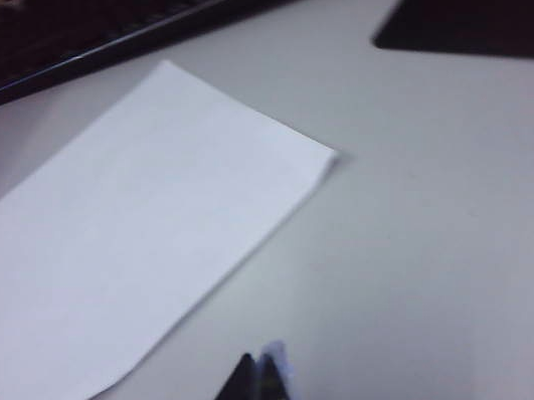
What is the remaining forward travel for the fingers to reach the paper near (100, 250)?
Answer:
14.1 centimeters
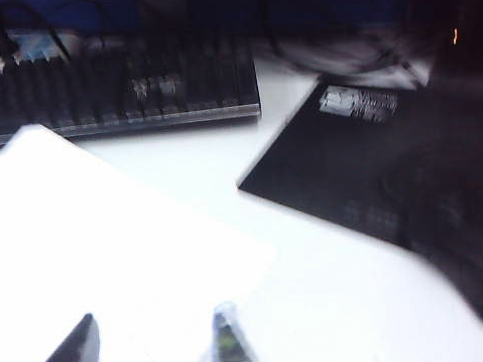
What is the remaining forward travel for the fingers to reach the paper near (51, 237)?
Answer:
22.5 centimeters
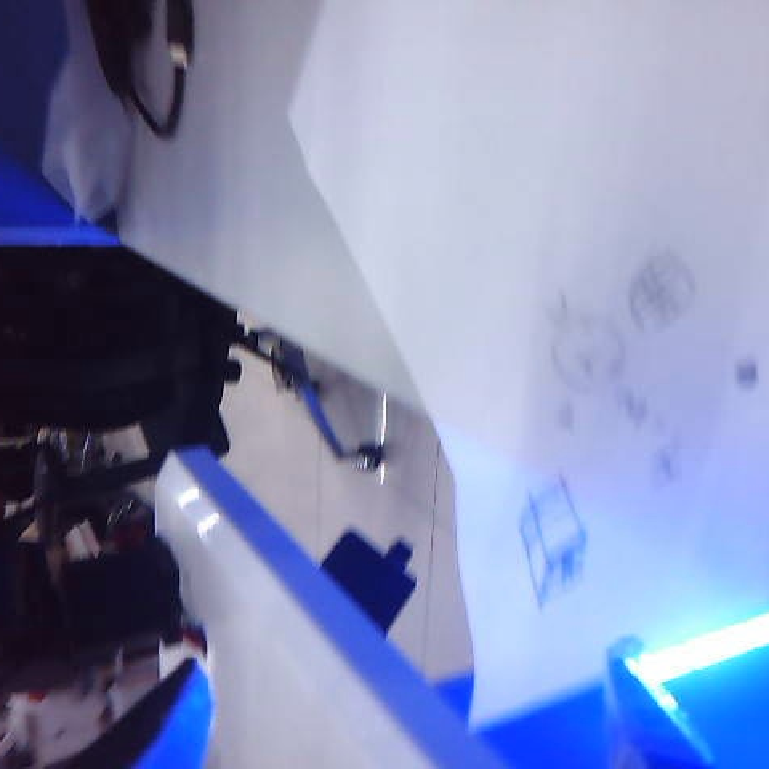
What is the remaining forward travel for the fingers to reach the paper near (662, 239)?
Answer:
6.2 centimeters
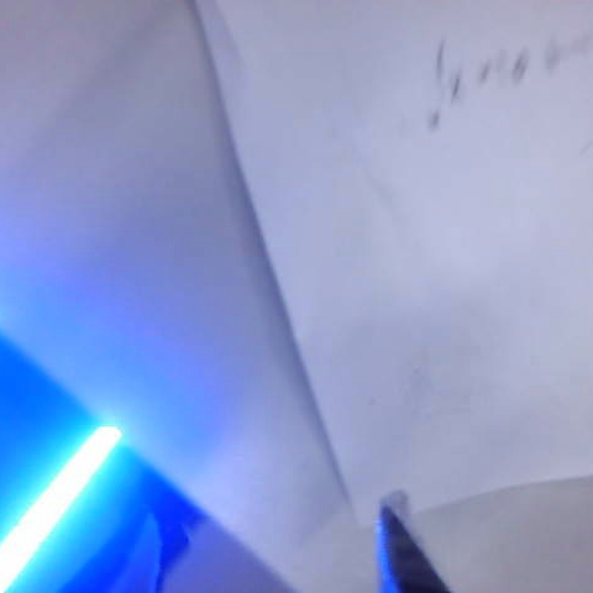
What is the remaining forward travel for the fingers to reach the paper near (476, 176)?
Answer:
5.7 centimeters
